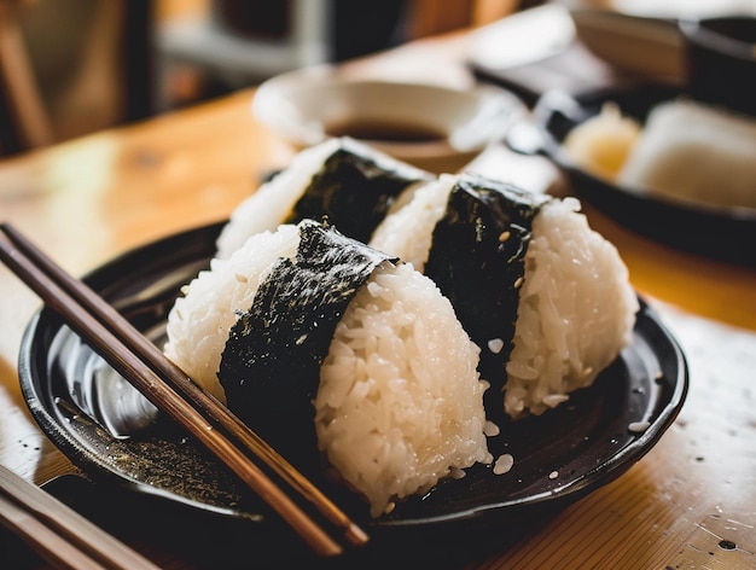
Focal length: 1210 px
Estimate how far from the lens the black ceramic plate near [464, 501] is.
approximately 343 mm
Estimate how far from the lens point [426, 377] is.
approximately 344 mm
Would the black seaweed wrap near [294, 337] be farther from the viewpoint than the white ceramic bowl near [388, 116]? Write 1 for yes and 0 for no.
0
